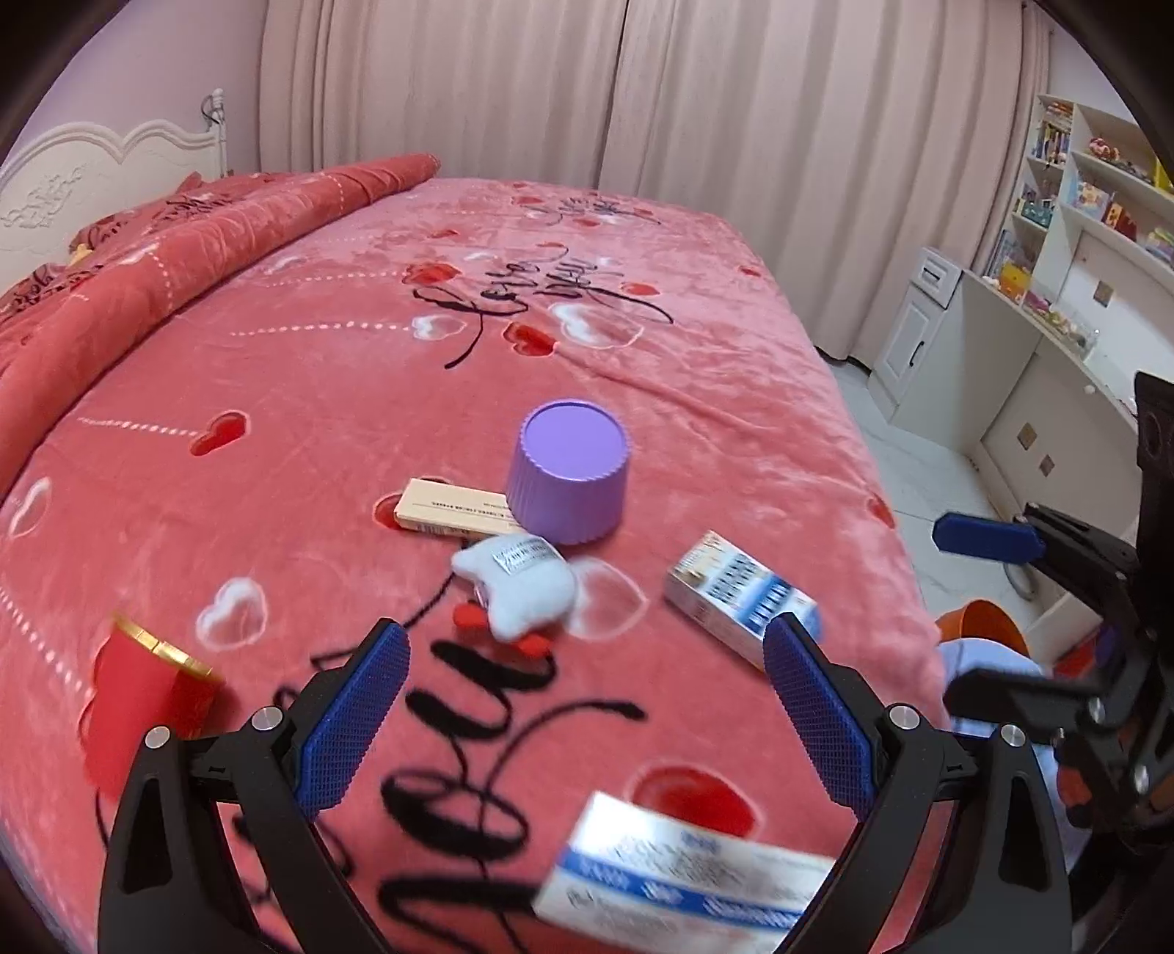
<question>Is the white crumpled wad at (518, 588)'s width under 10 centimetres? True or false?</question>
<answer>True.</answer>
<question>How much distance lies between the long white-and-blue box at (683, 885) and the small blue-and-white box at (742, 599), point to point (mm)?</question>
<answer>131 millimetres or so.</answer>
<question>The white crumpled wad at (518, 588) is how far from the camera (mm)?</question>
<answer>193 millimetres or so.</answer>
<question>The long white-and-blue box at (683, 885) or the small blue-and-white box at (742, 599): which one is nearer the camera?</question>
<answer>The long white-and-blue box is nearer.</answer>
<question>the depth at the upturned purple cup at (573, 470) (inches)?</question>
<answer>About 8.0 inches.</answer>
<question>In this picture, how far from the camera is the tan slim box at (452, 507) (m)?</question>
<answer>0.236 metres or so.</answer>
